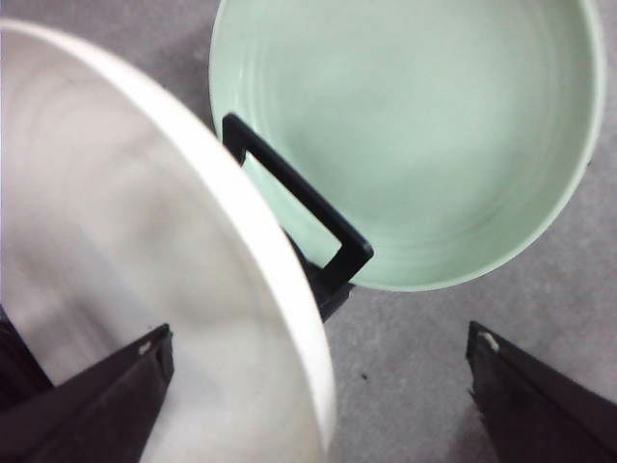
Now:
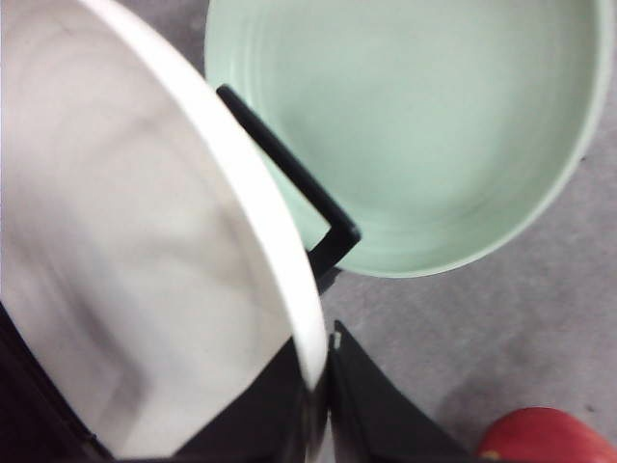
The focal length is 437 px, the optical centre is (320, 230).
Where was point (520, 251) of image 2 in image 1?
[532, 257]
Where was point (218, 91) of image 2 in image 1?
[225, 120]
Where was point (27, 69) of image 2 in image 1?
[42, 107]
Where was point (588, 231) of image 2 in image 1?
[600, 234]
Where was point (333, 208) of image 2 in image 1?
[343, 225]
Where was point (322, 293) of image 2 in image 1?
[335, 311]
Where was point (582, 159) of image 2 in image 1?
[589, 164]
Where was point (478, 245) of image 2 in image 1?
[492, 254]
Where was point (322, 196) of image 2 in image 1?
[333, 214]
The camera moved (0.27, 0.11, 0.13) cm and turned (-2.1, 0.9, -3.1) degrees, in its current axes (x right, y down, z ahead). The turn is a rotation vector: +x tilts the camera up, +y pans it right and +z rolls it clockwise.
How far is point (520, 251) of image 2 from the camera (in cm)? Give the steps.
Match in image 1: (532, 257)
Lens distortion: small
Without the rotation = (532, 257) rotated by (2.1, -0.9, 3.1) degrees = (522, 252)
Shift in x = 522 - 520 = 2 px, too small to triangulate
Estimated depth: about 32.1 cm
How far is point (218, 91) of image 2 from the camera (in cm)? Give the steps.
Match in image 1: (225, 120)
Lens distortion: small
Without the rotation = (225, 120) rotated by (2.1, -0.9, 3.1) degrees = (223, 97)
Shift in y = 97 - 91 = 6 px, too small to triangulate
Estimated depth: about 23.1 cm
